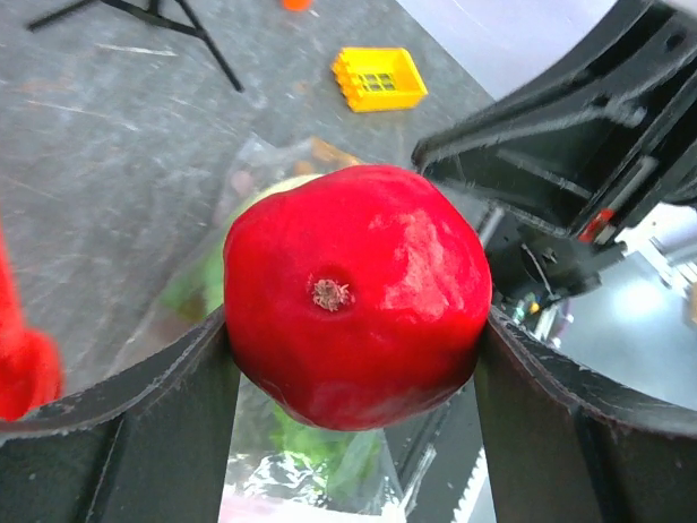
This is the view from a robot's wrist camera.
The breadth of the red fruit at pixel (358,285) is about 6.6 centimeters.
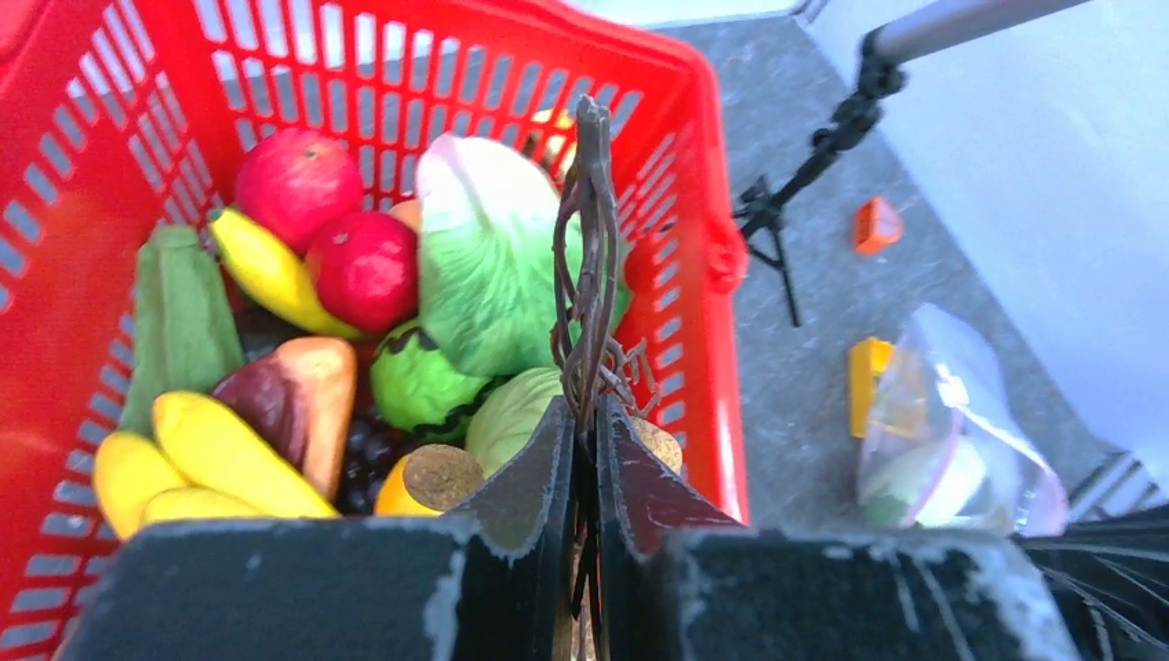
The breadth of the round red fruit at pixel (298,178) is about 6.9 centimeters.
